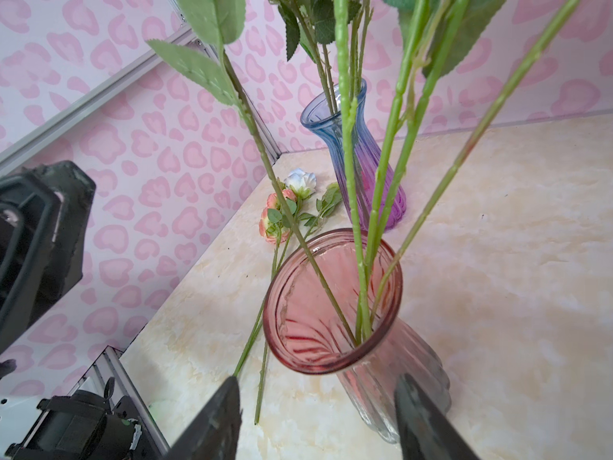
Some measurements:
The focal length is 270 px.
Query: Suppose a person claims the purple vase located at (324,124) is closer to the lens than the pink vase located at (290,330). Is that person wrong or right?
A: wrong B: right
Result: A
Query: If the purple vase located at (324,124) and the pink vase located at (290,330) were towed in a line straight toward the camera, would the pink vase located at (290,330) be in front?
A: no B: yes
Result: B
